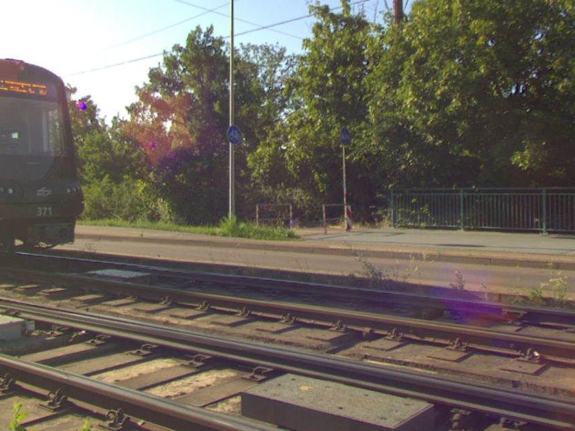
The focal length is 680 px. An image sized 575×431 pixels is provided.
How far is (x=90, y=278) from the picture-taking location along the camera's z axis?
10.8 metres

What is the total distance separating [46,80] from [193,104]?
69.5 feet

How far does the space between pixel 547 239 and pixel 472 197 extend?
3.77 meters

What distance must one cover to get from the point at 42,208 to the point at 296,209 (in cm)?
1686

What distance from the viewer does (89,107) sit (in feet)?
37.9

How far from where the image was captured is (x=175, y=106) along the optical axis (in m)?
31.1

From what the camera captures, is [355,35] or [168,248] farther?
[355,35]

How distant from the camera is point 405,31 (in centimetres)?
2013

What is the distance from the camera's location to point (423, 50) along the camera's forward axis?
76.0 ft

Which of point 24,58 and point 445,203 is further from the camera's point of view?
point 445,203

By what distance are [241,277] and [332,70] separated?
16584mm

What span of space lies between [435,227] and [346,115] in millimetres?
4843

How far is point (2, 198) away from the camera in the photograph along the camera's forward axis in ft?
32.6

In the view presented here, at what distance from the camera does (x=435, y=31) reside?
20.7 m

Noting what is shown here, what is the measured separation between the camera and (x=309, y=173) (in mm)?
26682

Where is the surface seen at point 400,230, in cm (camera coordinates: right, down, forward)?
(367, 48, 2311)

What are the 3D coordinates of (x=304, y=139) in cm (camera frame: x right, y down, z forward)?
(57, -263, 2446)

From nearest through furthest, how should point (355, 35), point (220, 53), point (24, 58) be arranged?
point (24, 58), point (355, 35), point (220, 53)

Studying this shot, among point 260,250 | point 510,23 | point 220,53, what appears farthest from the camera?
point 220,53

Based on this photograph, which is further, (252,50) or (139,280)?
(252,50)

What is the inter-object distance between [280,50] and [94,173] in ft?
146

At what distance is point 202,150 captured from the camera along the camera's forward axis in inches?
1321

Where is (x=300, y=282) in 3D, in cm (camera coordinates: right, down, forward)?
(17, 93, 996)
